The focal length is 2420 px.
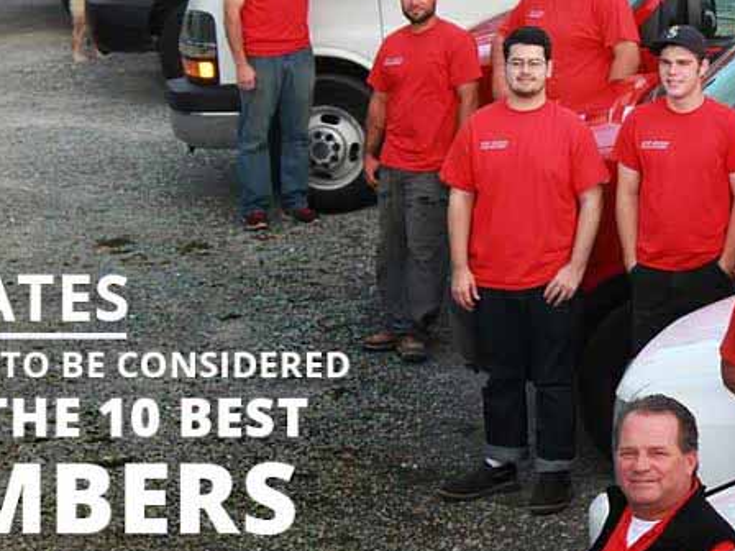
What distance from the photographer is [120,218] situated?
43.5 feet

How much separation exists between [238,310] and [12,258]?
1.62m

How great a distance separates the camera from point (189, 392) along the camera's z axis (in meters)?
10.2

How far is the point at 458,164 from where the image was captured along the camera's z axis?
8.62 metres

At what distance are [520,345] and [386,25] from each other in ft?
15.2

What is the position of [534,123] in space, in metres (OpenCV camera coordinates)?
(0.59, -0.54, 8.57)

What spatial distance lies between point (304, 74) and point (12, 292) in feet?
6.59

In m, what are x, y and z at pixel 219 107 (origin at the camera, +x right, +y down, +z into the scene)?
(-0.81, -0.92, 13.24)

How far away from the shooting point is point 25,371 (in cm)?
1055

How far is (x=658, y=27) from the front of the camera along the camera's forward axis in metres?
10.6

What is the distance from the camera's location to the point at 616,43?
10354 mm

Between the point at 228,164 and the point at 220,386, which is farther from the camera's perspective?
the point at 228,164

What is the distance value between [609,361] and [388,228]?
1811mm

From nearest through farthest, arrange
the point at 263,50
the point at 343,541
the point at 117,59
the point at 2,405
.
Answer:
the point at 343,541
the point at 2,405
the point at 263,50
the point at 117,59

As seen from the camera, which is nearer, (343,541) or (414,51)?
(343,541)

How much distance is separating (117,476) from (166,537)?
709 millimetres

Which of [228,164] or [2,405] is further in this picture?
[228,164]

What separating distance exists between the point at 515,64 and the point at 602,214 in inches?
30.6

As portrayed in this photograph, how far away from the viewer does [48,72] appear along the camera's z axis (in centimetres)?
1799

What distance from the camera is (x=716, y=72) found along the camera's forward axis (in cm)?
916

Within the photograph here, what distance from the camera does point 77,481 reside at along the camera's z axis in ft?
30.0

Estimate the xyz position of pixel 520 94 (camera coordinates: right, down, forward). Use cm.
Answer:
(54, -64, 856)

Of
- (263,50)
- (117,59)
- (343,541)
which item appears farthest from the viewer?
(117,59)
